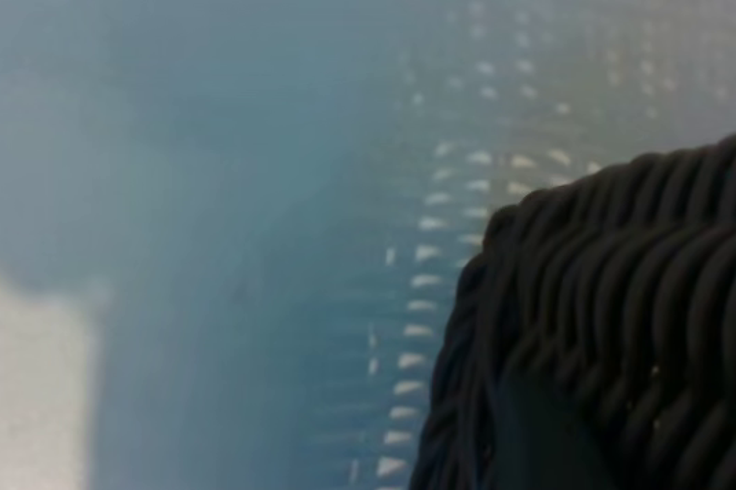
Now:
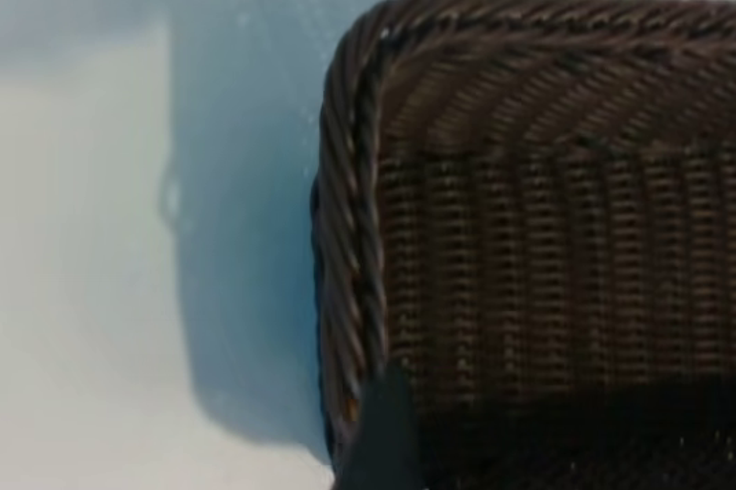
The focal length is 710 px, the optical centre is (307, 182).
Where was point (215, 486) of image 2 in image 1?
out of view
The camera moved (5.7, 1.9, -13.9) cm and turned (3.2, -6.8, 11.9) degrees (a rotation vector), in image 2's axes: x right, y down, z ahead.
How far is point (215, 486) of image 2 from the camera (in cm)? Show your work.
In image 1: out of view, so can't triangulate
Estimated depth ~ 41.3 cm
